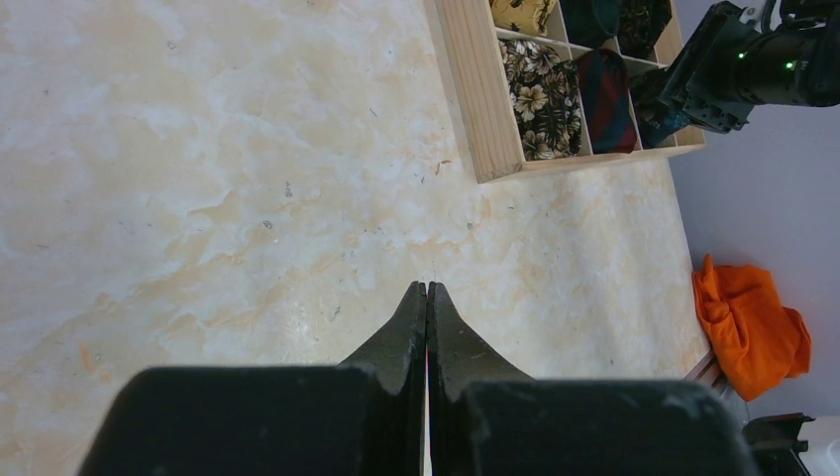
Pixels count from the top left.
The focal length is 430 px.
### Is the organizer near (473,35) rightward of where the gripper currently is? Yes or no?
Yes.

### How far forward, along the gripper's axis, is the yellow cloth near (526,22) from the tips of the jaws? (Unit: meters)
~0.276 m.

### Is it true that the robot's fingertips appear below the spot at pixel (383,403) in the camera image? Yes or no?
No.

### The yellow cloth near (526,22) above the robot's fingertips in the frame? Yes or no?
Yes.

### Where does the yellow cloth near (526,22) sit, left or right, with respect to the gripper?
Right.

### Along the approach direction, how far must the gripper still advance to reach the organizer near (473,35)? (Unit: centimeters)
~26.5 cm.

